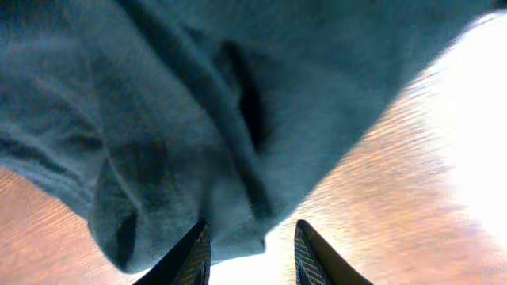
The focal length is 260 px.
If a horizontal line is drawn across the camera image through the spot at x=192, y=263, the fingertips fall above it.
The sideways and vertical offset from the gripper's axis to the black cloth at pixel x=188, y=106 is 2.3cm left and 4.3cm up.
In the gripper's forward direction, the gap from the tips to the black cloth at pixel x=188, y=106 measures 2.0cm.
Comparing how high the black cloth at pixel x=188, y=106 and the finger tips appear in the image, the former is higher.
